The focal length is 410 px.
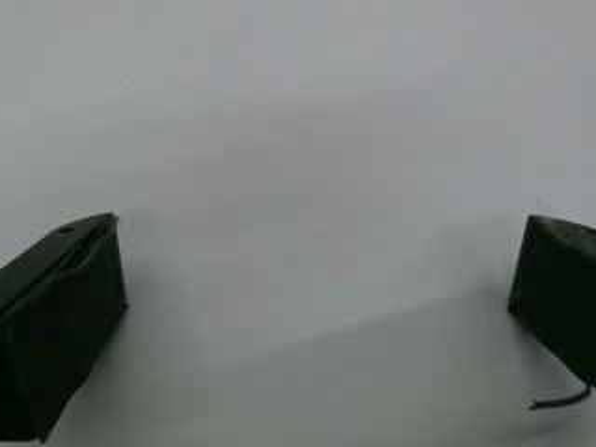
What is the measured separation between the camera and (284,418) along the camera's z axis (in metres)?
0.090

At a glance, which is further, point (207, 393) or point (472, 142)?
point (472, 142)

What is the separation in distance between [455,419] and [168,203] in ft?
0.293

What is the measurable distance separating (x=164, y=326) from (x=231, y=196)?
1.56 inches

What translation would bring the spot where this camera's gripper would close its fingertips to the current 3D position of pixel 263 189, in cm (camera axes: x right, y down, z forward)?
(-1.3, -1.7, 0.2)

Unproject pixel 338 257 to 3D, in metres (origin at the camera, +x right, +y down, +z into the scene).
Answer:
(0.010, 0.009, 0.108)

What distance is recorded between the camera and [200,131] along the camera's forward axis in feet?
0.405

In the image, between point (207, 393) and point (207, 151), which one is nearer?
point (207, 393)

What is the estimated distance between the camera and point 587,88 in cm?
13.7

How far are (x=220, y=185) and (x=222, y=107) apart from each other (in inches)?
1.11

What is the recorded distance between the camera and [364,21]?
14.4 centimetres

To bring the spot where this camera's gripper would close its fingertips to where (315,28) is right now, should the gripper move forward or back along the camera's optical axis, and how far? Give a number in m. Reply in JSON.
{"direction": "forward", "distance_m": 0.027}

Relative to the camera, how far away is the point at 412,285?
0.344 ft

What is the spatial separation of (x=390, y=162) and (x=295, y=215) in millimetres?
33

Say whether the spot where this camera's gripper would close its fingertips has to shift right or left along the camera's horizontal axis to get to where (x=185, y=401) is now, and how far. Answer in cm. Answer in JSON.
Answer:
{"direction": "left", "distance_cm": 2.9}

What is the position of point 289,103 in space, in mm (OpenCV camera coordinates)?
(-3, -38, 129)

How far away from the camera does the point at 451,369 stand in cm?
9.5

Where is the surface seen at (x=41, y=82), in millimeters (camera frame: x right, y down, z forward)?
(-84, -46, 128)

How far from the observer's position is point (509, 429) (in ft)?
0.291

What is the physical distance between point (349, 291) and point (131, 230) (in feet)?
0.202

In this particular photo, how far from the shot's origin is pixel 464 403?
91 millimetres

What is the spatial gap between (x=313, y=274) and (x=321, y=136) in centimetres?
4.4

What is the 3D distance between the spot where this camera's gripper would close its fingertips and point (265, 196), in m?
0.020

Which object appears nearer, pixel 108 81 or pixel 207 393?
pixel 207 393

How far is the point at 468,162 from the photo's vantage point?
12.3cm
